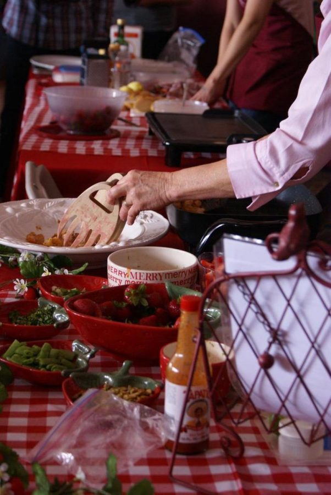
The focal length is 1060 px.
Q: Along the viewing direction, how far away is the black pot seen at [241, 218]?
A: The camera is 185.7 cm from the black pot seen at [241, 218].
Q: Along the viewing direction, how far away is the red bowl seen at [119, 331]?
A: The camera is 148.0 cm from the red bowl seen at [119, 331].
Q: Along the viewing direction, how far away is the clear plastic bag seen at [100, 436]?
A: The camera is 130.7 cm from the clear plastic bag seen at [100, 436].
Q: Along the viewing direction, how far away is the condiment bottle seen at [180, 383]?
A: The camera is 127.9 cm from the condiment bottle seen at [180, 383].
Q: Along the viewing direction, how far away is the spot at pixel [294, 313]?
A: The camera is 120.9 cm from the spot at pixel [294, 313].
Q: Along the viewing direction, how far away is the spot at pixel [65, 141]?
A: The camera is 277.8 cm from the spot at pixel [65, 141].
